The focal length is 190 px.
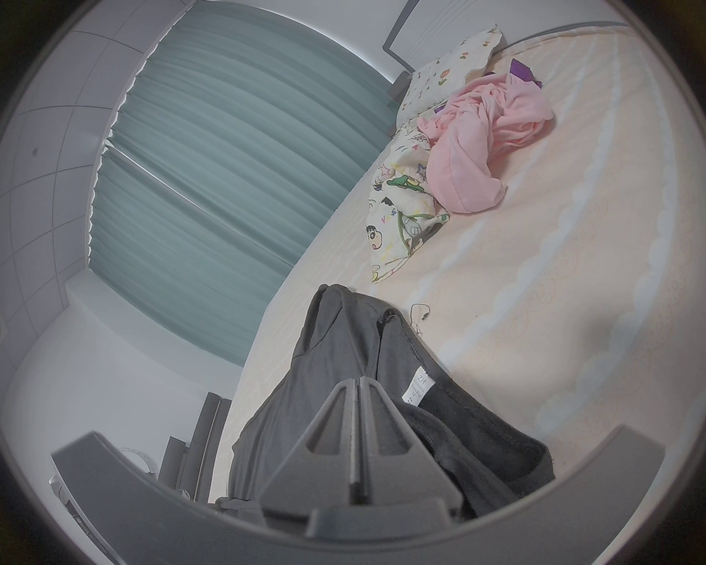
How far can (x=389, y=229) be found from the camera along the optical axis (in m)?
0.250

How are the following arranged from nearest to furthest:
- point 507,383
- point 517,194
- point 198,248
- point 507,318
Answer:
point 507,383 < point 507,318 < point 517,194 < point 198,248

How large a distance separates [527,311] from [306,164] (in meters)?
1.632

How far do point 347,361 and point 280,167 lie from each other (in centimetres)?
157.3

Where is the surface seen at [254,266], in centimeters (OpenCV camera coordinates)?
(-89.2, -15.0, 161.3)

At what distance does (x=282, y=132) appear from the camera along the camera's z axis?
1.173 metres

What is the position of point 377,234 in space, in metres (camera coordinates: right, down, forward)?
(0.036, -0.070, 0.269)

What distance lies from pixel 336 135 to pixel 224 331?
2196 millimetres

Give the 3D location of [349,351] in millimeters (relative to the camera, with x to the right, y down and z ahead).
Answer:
(-4, 87, 233)

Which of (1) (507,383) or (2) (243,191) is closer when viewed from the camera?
(1) (507,383)

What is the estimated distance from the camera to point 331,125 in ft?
4.001

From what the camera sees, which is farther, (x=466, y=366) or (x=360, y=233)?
(x=360, y=233)

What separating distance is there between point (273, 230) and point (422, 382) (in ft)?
5.439

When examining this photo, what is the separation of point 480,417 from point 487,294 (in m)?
0.089

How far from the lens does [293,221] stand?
1.526m

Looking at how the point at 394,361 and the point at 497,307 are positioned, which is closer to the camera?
the point at 497,307

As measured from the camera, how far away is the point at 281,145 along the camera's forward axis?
4.009 ft

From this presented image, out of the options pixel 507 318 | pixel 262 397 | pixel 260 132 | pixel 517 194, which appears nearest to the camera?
pixel 507 318

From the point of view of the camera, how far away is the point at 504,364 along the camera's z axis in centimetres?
9.5

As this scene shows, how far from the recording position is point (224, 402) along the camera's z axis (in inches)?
64.08

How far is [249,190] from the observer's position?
1322 millimetres

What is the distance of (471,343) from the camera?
122 millimetres

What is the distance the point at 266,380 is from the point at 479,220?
57.9 centimetres
